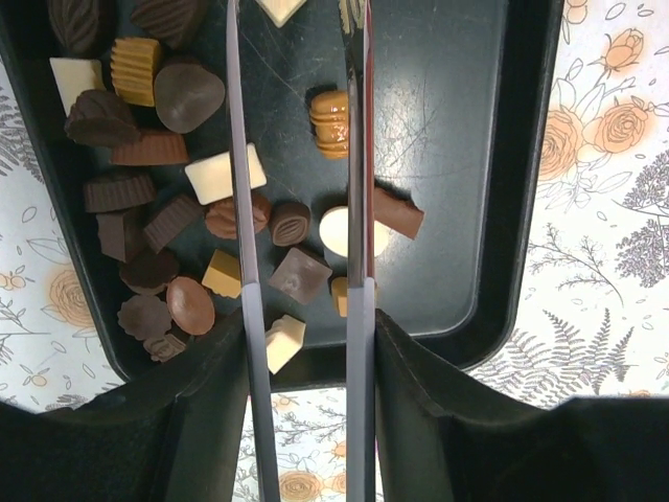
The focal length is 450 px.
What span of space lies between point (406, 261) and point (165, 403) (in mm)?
213

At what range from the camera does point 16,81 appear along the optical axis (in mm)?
187

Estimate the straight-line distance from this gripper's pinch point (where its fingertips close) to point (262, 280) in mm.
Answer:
124

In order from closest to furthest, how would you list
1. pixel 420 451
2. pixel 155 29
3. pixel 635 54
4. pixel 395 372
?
pixel 420 451 → pixel 395 372 → pixel 155 29 → pixel 635 54

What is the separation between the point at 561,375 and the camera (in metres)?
0.32

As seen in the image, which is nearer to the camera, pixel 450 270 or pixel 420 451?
pixel 420 451

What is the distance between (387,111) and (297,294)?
0.11 metres

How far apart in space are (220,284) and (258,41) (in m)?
0.12

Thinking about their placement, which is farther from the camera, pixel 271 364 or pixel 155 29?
pixel 271 364

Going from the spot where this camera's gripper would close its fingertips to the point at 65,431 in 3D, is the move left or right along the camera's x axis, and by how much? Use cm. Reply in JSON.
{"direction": "left", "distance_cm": 1.8}

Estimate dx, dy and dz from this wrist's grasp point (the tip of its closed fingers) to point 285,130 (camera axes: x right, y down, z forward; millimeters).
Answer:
(-17, -82, 81)

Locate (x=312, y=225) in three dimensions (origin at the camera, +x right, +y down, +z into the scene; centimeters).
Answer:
(-1.3, -1.4, 25.4)

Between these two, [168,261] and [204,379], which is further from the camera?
[168,261]

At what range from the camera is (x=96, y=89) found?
0.18 metres

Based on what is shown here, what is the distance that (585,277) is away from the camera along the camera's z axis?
11.31 inches

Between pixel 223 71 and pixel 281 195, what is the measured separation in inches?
2.69

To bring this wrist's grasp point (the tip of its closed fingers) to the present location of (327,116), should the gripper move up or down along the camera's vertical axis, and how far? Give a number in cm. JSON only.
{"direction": "up", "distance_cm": 8.3}

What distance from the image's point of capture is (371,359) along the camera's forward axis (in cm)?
12.3

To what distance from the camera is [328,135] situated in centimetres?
21.6

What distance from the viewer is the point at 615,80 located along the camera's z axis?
235mm

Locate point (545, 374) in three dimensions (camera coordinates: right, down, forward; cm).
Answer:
(14.9, 8.8, 32.1)

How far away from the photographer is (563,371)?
0.32 meters

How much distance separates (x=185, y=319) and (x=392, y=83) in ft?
0.56

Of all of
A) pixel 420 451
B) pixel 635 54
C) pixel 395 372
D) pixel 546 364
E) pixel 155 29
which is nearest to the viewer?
pixel 420 451

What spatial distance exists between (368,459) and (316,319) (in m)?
0.16

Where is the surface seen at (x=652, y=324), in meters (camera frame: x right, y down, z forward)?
(0.215, 0.050, 0.309)

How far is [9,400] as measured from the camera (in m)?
0.29
